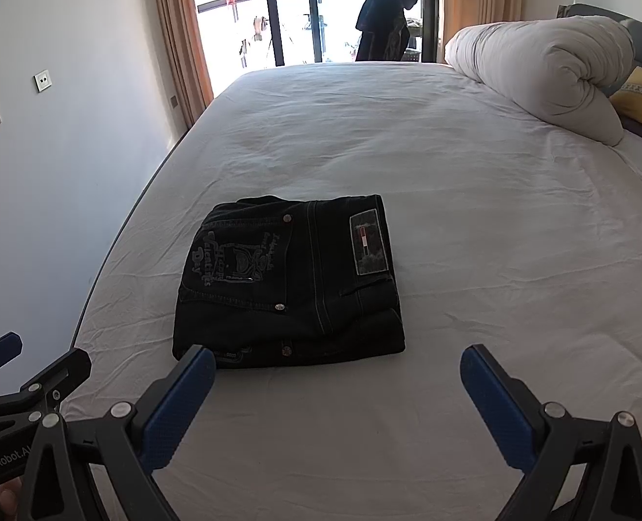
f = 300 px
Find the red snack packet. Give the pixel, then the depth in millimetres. Not found.
